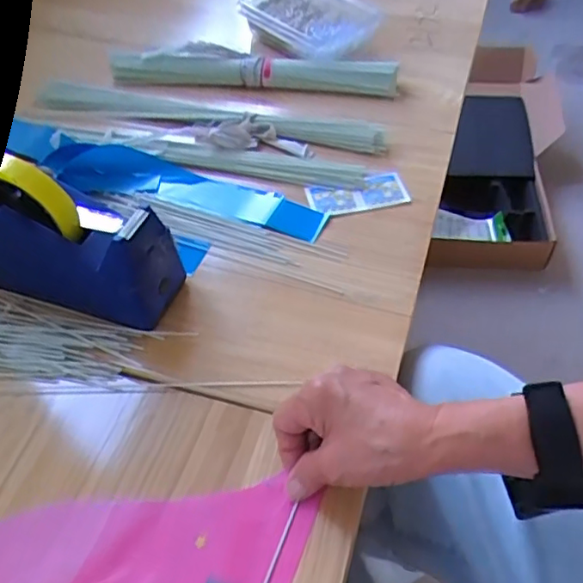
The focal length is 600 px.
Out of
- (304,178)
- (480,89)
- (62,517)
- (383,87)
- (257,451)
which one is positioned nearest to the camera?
(62,517)

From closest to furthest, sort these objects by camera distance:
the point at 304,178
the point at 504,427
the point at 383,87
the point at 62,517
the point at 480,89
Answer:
the point at 504,427 < the point at 62,517 < the point at 304,178 < the point at 383,87 < the point at 480,89

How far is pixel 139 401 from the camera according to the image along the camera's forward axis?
472mm

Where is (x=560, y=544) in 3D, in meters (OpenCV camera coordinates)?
(0.171, 0.161, 0.381)

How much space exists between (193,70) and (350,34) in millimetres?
207

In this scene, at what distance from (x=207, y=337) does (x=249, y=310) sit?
4.5 cm

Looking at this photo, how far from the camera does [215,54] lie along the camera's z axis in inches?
29.10

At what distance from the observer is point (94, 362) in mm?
489

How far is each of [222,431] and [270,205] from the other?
240mm

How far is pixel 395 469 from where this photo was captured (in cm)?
34.9

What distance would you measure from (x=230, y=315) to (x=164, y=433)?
4.45 inches

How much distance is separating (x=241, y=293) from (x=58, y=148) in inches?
11.10

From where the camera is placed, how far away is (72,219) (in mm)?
469

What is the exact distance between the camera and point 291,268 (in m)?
0.548

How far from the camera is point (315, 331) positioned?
0.499 meters

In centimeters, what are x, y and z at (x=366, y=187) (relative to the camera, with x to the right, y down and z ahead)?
(7.7, -10.5, 60.7)

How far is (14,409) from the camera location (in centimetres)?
46.9

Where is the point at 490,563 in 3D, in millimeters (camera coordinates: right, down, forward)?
(140, 191, 420)

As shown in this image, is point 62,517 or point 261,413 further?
point 261,413

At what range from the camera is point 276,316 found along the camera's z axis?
51.1 centimetres

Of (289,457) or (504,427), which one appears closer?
(504,427)

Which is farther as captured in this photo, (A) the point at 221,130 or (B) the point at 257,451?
(A) the point at 221,130

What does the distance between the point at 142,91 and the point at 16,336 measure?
14.74 inches
